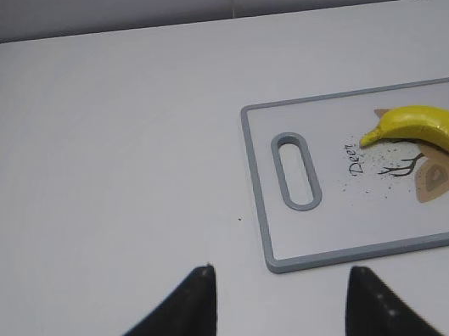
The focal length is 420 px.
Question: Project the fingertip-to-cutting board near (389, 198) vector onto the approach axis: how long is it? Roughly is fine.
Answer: 28 cm

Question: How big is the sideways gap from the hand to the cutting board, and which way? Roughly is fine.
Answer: 11 cm right

